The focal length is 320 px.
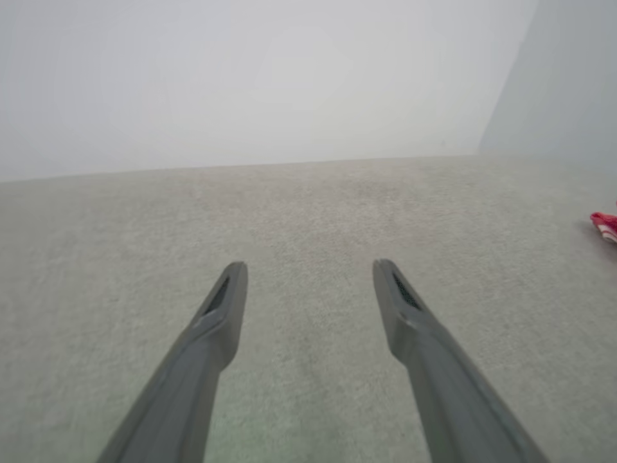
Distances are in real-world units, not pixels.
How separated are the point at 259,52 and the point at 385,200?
28.6 cm

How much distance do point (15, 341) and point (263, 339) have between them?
12.5 centimetres

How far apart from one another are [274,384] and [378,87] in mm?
504

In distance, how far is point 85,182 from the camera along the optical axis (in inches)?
11.21

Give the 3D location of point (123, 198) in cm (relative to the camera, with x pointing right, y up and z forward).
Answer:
(-15.7, 2.8, 26.6)

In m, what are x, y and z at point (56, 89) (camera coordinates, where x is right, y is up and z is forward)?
(-0.301, 0.169, 0.363)

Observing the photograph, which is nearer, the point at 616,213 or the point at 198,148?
the point at 616,213

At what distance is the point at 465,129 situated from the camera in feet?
2.136

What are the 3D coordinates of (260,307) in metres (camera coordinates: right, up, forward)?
(-0.028, -0.043, 0.183)

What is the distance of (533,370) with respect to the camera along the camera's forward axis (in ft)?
0.549

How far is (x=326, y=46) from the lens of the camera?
0.447 m

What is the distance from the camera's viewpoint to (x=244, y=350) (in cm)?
16.1

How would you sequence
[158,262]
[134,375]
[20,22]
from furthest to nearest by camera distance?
[20,22] → [158,262] → [134,375]

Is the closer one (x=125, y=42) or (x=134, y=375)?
(x=134, y=375)

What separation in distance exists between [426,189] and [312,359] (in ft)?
0.730

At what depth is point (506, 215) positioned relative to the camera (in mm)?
289

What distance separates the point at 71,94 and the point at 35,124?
0.196 ft

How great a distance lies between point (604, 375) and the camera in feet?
0.554

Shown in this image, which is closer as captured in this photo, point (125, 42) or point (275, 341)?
point (275, 341)

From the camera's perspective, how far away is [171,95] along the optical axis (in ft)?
1.355

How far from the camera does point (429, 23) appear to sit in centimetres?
48.2

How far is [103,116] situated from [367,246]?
1.263 ft

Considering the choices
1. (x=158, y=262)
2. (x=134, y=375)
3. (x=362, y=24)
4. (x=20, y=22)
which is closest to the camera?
(x=134, y=375)
